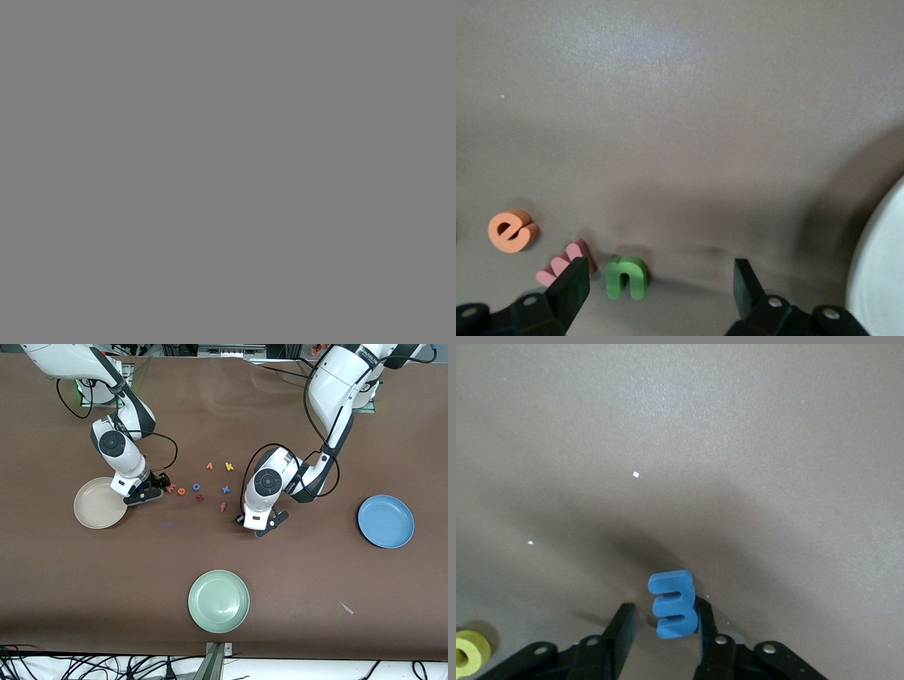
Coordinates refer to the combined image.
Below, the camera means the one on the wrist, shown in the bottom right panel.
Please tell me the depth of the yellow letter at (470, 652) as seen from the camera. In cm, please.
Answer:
About 15.3 centimeters
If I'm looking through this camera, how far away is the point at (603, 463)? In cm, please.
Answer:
About 14.0 centimeters
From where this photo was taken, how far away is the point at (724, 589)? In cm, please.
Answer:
About 15.5 centimeters
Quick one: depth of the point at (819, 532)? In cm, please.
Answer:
About 14.9 centimeters
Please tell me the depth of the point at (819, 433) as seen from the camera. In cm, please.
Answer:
About 13.9 centimeters
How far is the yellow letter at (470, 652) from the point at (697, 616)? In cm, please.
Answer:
About 13.1 centimeters
